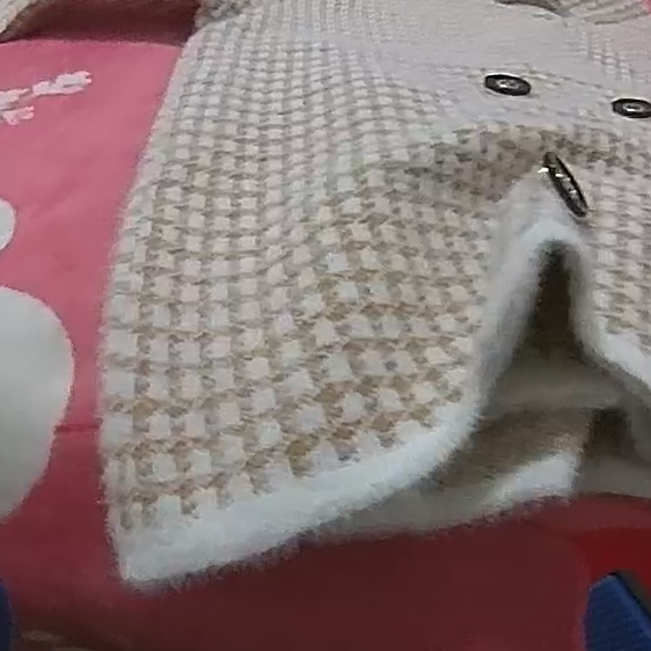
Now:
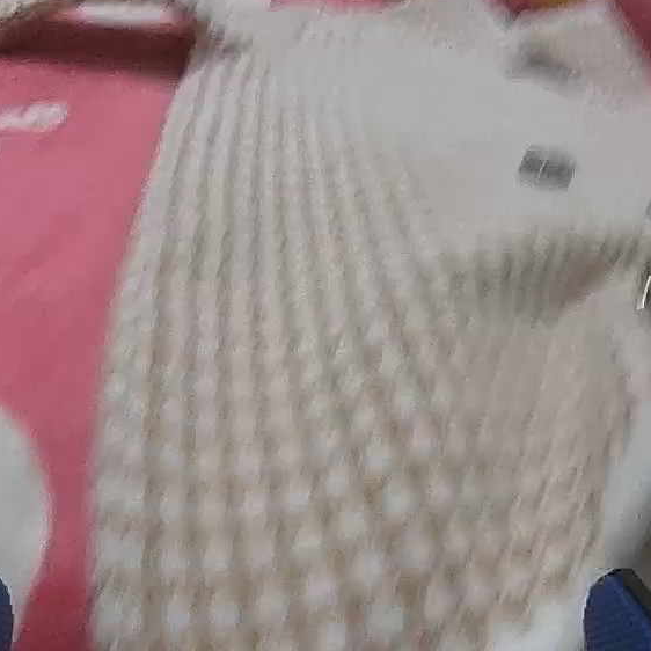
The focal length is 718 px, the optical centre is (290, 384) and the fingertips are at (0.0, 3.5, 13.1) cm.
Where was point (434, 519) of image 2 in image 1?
[354, 346]
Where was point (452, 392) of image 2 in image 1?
[379, 256]
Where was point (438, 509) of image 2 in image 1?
[358, 339]
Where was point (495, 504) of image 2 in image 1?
[412, 338]
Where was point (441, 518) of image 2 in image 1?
[360, 345]
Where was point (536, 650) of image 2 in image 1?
[433, 440]
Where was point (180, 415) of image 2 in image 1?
[169, 290]
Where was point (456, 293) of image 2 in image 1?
[395, 182]
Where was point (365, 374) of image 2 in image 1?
[310, 248]
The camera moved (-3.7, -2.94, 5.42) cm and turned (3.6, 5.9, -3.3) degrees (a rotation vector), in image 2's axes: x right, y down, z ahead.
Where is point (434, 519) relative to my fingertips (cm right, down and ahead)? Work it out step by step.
Match in image 1: (354, 346)
Lens distortion: small
With the camera's turn undone = (354, 346) rotated by (-3.6, -5.9, 3.3) degrees = (281, 393)
Shift in x = 281 - 434 = -153 px
Pixels from centre = 281 - 290 = -9 px
Depth = (focal length * move right - pixels from centre * move ahead) / shift = (718 * (-3.7) - (-9) * 5.42) / (-153) = (-2656.6 - (-48.78)) / (-153) = -2607.82 / (-153) = 17.0 cm
Right of the camera = (x - centre x) * depth / focal length = (434 - 290) * 17.0 / 718 = 3.4 cm
Down from the camera = (y - centre y) * depth / focal length = (519 - 384) * 17.0 / 718 = 3.2 cm
From the fingertips = (right, down, depth) - fingertips = (3.4, 3.2, 17.0) - (0.0, 3.5, 13.1) = (3.4, -0.3, 3.9) cm
Would the fingertips close on that exact spot? no
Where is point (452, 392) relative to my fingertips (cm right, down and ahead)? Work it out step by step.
Match in image 1: (379, 256)
Lens distortion: small
With the camera's turn undone = (379, 256) rotated by (-3.6, -5.9, 3.3) degrees = (310, 306)
Shift in x = 310 - 452 = -142 px
Pixels from centre = 310 - 290 = 20 px
Depth = (focal length * move right - pixels from centre * move ahead) / shift = (718 * (-3.7) - 20 * 5.42) / (-142) = (-2656.6 - 108.4) / (-142) = -2765 / (-142) = 19.5 cm
Right of the camera = (x - centre x) * depth / focal length = (452 - 290) * 19.5 / 718 = 4.4 cm
Down from the camera = (y - centre y) * depth / focal length = (392 - 384) * 19.5 / 718 = 0.2 cm
From the fingertips = (right, down, depth) - fingertips = (4.4, 0.2, 19.5) - (0.0, 3.5, 13.1) = (4.4, -3.3, 6.4) cm
Would the fingertips close on that exact spot? no
